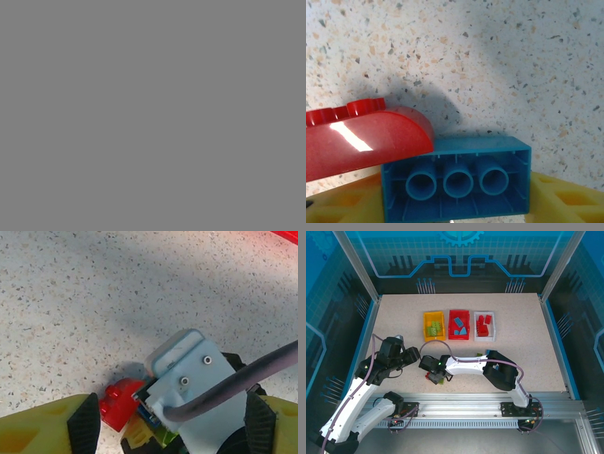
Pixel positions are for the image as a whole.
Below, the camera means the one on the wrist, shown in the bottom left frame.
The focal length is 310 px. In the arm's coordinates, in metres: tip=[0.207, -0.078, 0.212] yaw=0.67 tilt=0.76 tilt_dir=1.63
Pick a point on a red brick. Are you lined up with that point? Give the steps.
Red brick: at (120, 403)
Spot straight below the gripper: (66, 362)
Gap right in the image ≈ 0.041 m
Gap up in the image ≈ -0.034 m
Image right, in the arm's axes = (cos(yaw), sin(yaw)) = (cos(0.67), sin(0.67)) = (0.784, 0.621)
Image up, in the arm's axes = (-sin(yaw), cos(yaw)) = (-0.621, 0.784)
Move = gap right × image right + gap up × image up = 0.041 × (0.784, 0.621) + (-0.034) × (-0.621, 0.784) = (0.053, -0.001) m
Target = tip + move = (0.207, -0.078) + (0.053, -0.001) = (0.260, -0.079) m
Length of the move = √(0.053² + (-0.001)²) = 0.053 m
Lined up (within 0.02 m)? 0.053 ≥ 0.02, so no
